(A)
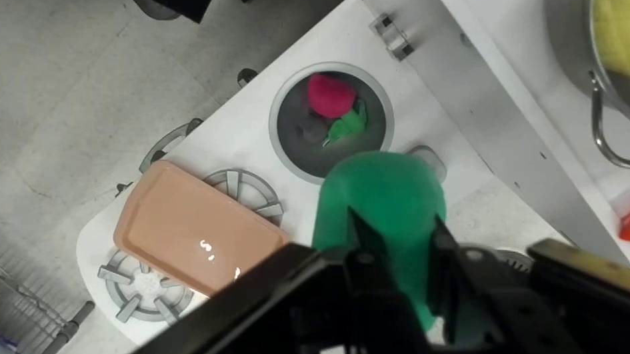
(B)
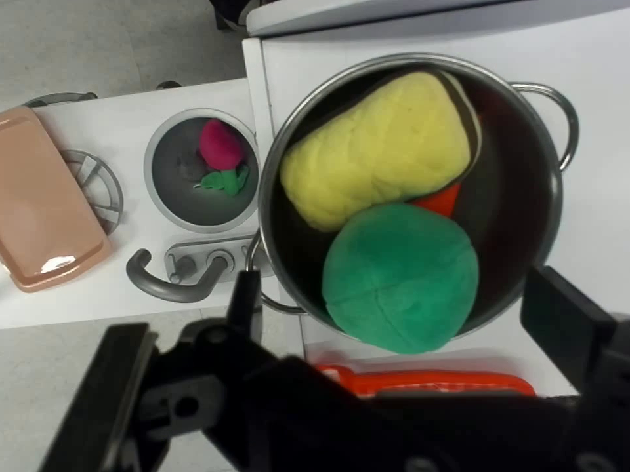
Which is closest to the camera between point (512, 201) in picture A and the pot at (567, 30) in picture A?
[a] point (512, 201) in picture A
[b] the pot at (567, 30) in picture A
[b]
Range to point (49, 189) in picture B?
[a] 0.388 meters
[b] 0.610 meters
[b]
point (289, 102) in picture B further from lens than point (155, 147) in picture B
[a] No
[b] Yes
[a]
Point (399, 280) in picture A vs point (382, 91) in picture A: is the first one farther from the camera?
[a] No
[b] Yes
[a]
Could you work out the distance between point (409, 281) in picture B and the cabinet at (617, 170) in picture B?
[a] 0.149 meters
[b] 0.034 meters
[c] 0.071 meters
[a]
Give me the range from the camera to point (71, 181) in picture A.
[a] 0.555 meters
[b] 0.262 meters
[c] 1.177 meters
[c]
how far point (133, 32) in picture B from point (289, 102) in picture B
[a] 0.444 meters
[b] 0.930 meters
[b]
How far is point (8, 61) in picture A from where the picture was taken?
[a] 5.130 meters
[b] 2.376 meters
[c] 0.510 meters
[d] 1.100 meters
[d]
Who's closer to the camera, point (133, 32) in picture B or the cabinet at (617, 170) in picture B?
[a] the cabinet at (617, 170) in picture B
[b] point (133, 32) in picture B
[a]
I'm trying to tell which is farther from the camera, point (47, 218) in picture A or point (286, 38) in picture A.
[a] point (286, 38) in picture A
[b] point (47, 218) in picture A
[b]
